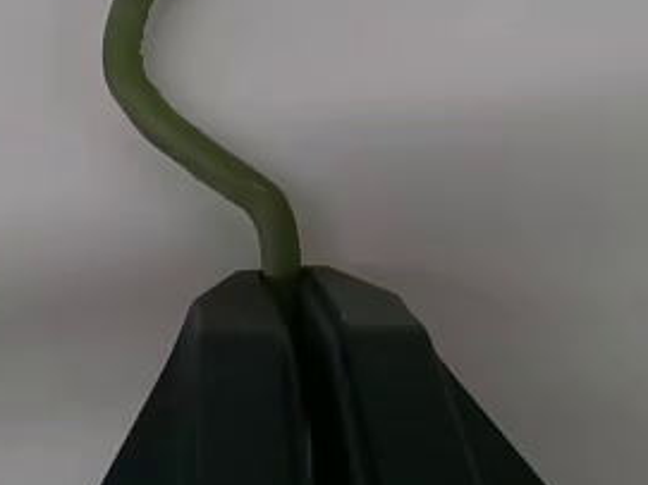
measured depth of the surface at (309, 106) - 10 centimetres.
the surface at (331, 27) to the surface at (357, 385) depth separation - 3 centimetres.
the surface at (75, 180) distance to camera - 10 centimetres.
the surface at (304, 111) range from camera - 10 centimetres.
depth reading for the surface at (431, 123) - 11 centimetres.
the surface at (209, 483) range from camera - 6 centimetres.
